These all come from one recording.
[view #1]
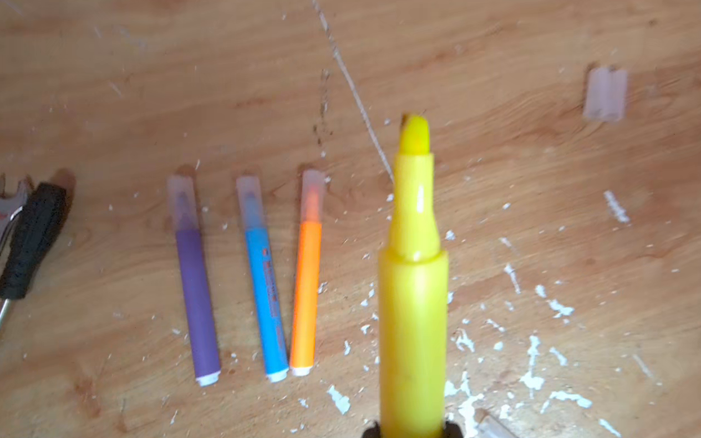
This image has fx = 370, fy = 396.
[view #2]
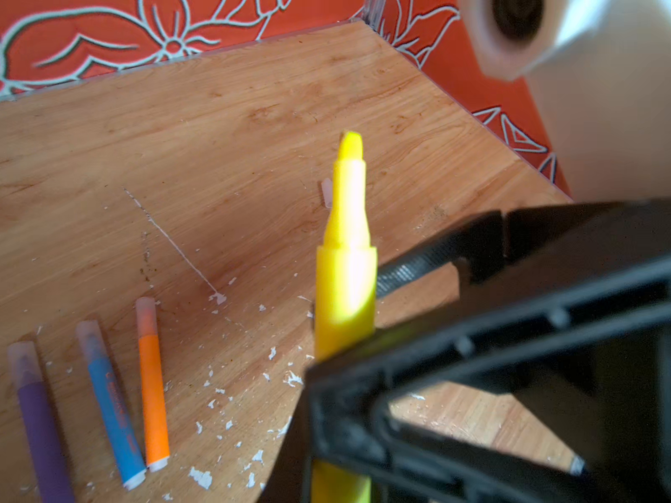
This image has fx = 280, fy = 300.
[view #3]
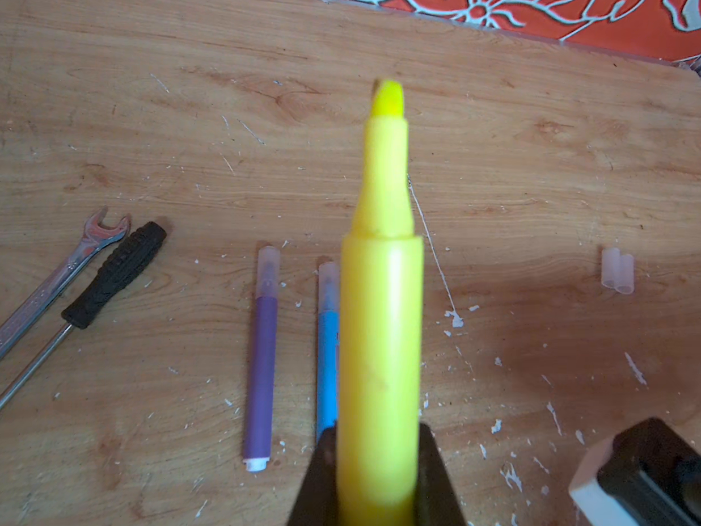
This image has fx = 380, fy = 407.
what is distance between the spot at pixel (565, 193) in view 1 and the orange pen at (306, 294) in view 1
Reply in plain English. That's roughly 0.212 m.
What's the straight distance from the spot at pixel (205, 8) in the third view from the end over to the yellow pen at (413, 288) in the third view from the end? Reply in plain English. Approximately 0.317 m.
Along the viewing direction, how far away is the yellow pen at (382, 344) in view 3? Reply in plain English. Looks like 0.065 m.
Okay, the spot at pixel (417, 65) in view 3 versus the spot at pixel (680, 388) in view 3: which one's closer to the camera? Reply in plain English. Closer: the spot at pixel (680, 388) in view 3
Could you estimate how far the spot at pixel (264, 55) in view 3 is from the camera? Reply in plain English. It's 0.375 m away.
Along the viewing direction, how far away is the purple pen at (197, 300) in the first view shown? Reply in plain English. It's about 0.269 m away.
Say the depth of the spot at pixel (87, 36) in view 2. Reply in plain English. Depth: 0.382 m.
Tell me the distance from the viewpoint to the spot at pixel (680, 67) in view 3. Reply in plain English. It's about 0.592 m away.
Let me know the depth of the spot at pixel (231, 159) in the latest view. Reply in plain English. Looks like 0.322 m.
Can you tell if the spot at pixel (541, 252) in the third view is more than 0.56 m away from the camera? no
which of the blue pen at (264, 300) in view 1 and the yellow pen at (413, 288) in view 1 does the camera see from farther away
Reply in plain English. I think the blue pen.
